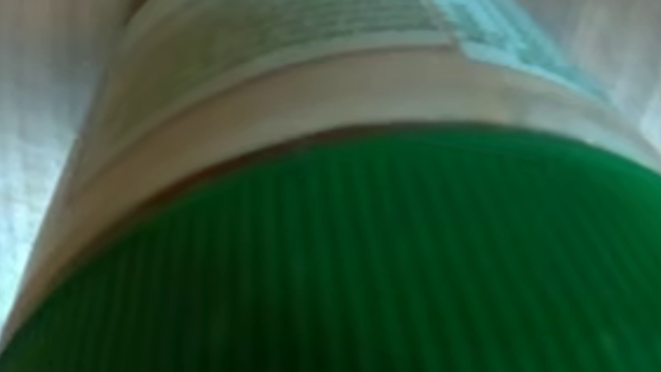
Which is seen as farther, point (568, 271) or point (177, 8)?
point (177, 8)

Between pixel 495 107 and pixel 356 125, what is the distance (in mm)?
13

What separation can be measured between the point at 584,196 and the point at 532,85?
0.016 m

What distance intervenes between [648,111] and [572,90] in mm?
60

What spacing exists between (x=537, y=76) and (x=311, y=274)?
0.111 feet

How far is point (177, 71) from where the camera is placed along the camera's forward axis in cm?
8.1

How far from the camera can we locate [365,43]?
0.073 m

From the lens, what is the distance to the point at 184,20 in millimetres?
92

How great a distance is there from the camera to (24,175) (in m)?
0.121

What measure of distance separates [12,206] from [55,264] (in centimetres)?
6.3

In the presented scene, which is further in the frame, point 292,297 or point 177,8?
point 177,8

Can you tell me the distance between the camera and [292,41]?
7.6 cm

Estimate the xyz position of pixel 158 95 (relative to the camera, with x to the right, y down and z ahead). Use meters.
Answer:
(-0.017, -0.009, 0.079)

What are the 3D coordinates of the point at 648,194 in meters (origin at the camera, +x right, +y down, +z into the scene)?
(0.026, 0.001, 0.061)

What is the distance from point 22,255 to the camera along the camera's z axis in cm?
13.0

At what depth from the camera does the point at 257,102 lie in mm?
69

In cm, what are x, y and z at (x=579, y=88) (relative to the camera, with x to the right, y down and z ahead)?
(2.6, -1.0, 7.7)

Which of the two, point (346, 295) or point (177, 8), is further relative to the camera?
point (177, 8)

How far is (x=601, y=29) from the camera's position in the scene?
11.7cm

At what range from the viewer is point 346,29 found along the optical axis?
0.076 m
